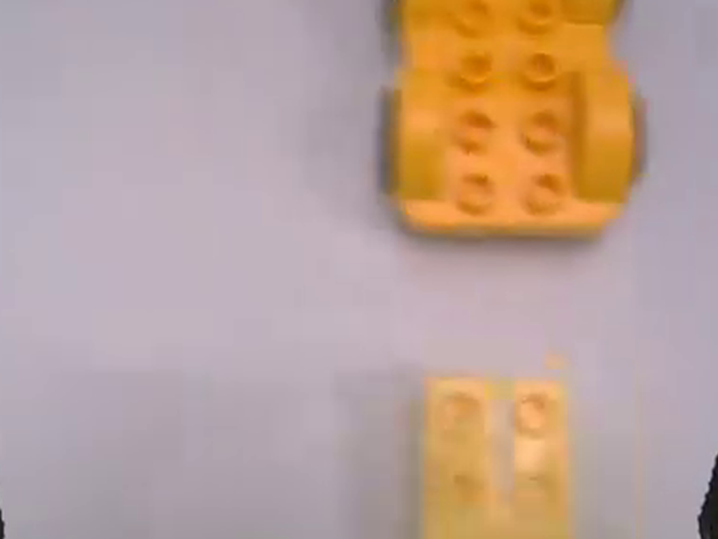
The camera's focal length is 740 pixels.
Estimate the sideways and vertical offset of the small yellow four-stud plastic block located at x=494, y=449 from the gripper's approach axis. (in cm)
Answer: Aligning the claw with the small yellow four-stud plastic block located at x=494, y=449 in gripper coordinates takes 3.1 centimeters right and 4.2 centimeters down.
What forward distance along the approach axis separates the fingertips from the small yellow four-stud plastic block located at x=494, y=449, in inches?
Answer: Looks like 2.1 inches.
